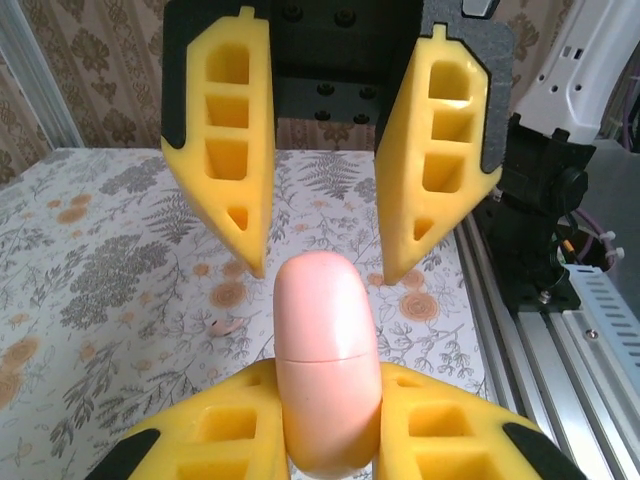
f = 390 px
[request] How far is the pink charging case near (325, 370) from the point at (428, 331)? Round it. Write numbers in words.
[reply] thirty-three centimetres
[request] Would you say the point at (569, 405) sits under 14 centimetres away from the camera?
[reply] nope
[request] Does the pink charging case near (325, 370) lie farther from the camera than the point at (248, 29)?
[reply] nope
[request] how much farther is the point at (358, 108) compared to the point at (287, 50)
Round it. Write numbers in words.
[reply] two centimetres
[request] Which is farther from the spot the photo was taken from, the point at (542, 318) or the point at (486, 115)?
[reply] the point at (542, 318)
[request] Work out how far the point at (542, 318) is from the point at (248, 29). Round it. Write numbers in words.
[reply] thirty-nine centimetres
